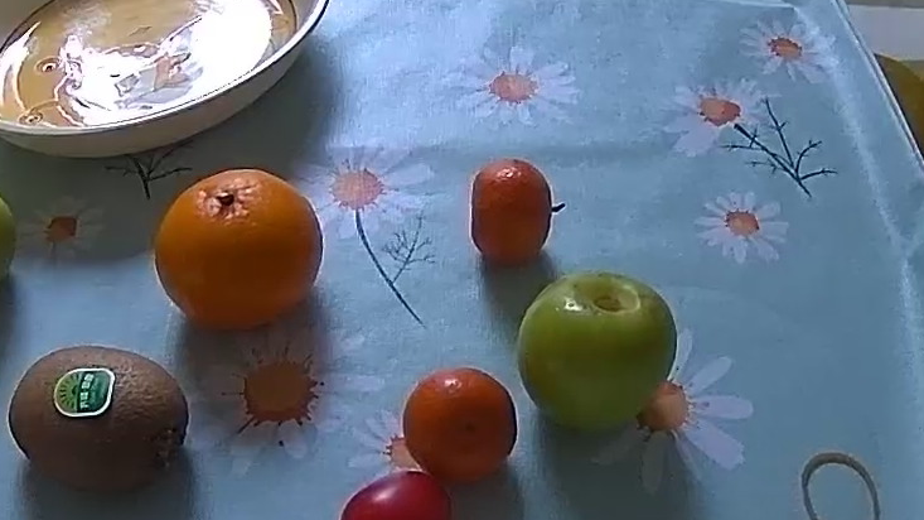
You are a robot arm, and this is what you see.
If this photo were printed on thin paper and viewed through the back against a light, would the large orange at (242, 237) appear to the right or left of the kiwi at (102, 420)? Answer: left
If the image is given a quarter turn clockwise, would the large orange at (242, 237) end up above or below the kiwi at (102, 420)? Answer: below
Measuring distance in pixels from the image's bottom edge, which of the green apple at (593, 335) or the large orange at (242, 237) is farther? Answer: the large orange
